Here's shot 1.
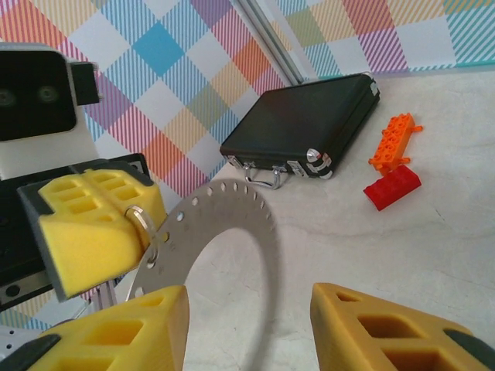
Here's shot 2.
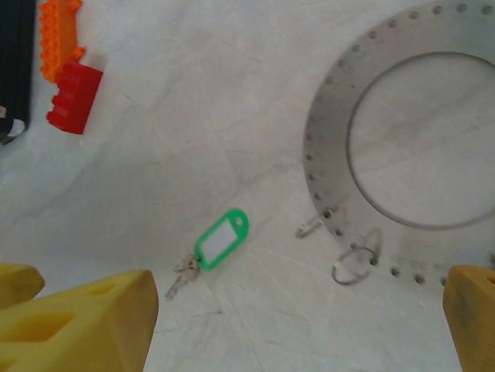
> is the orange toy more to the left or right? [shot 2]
left
